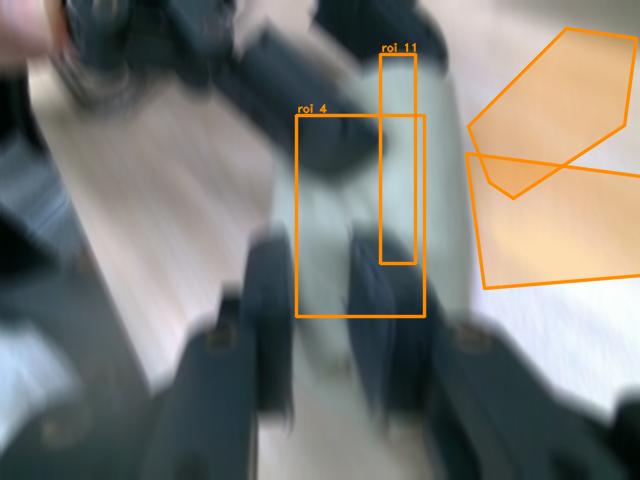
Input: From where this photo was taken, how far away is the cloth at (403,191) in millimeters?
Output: 96 mm
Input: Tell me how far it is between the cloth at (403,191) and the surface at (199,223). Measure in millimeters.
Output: 90 mm
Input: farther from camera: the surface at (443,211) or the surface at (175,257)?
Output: the surface at (175,257)
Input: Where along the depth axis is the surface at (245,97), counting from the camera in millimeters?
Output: 104 mm
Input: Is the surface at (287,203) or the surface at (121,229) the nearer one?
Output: the surface at (287,203)
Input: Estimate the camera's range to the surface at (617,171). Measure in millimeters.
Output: 118 mm
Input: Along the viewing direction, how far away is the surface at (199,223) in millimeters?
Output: 159 mm
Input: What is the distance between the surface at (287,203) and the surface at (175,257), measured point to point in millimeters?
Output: 66 mm
